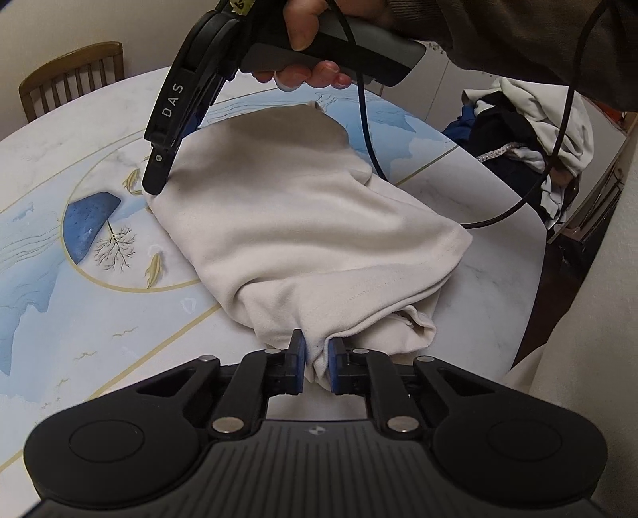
- What's the distance from my viewpoint to pixel (362, 63)? Tell me briefly.
- About 6.2 in from the camera.
- Distance of pixel (455, 245) from the lens? Tell me briefly.
- Maybe 7.6 in.
- What is the distance between the camera and pixel (167, 293)? Tell me briefly.
- Roughly 7.6 in from the viewpoint.
- What depth does the camera see pixel (310, 44) at? Tell me briefly.
- 5.4 in from the camera.
- Compute the depth of pixel (381, 365) in camera coordinates. Tell me briefly.
- It's about 3.6 in away.
- Less than 10 in between the lens and pixel (313, 248)? Answer yes or no.
- yes
